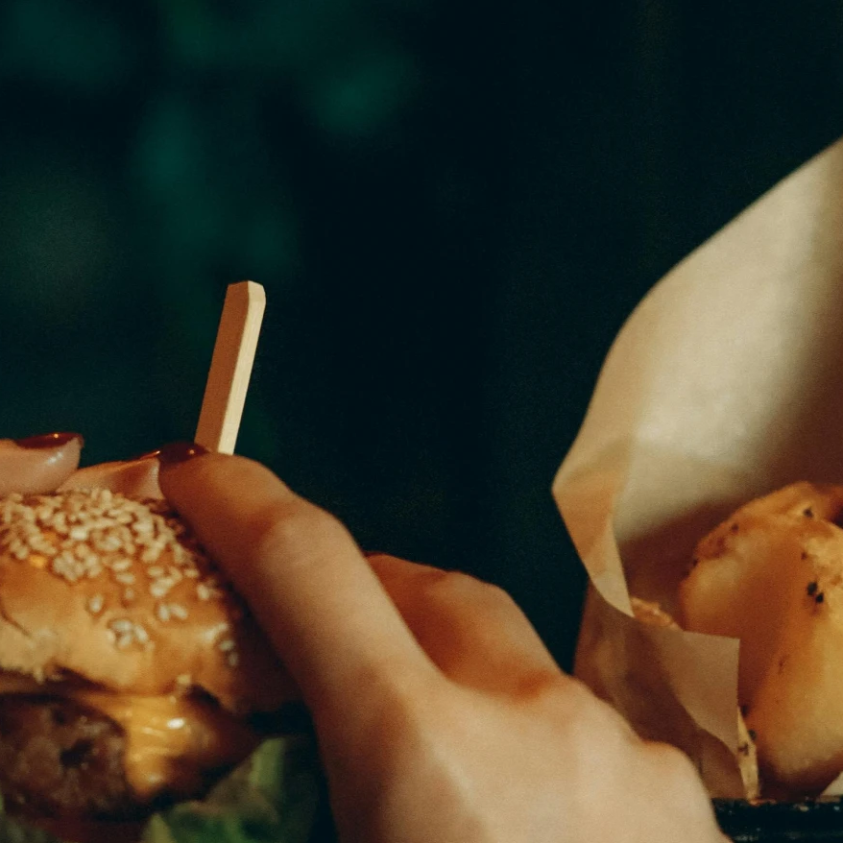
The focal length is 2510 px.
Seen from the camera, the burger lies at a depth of 16.9 inches.
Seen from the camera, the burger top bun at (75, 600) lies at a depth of 17.3 inches.
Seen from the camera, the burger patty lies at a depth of 16.9 inches.
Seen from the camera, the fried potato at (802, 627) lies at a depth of 19.7 inches.
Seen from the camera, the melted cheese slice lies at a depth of 17.0 inches.
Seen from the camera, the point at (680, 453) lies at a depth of 23.6 inches.
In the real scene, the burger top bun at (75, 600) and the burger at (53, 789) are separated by 1.4 inches, point to point.
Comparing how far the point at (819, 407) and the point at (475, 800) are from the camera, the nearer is the point at (475, 800).
